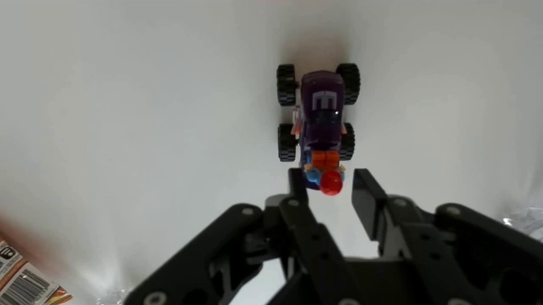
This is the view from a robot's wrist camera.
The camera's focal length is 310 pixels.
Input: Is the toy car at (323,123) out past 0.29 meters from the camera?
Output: No.
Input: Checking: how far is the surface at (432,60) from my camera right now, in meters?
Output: ~0.216 meters.
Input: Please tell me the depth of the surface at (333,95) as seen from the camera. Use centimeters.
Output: ~18.4 centimeters.
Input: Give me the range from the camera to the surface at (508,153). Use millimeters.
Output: ~241 millimeters.
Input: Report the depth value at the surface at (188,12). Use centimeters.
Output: ~20.3 centimeters.
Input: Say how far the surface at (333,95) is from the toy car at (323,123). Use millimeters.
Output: ~18 millimeters.
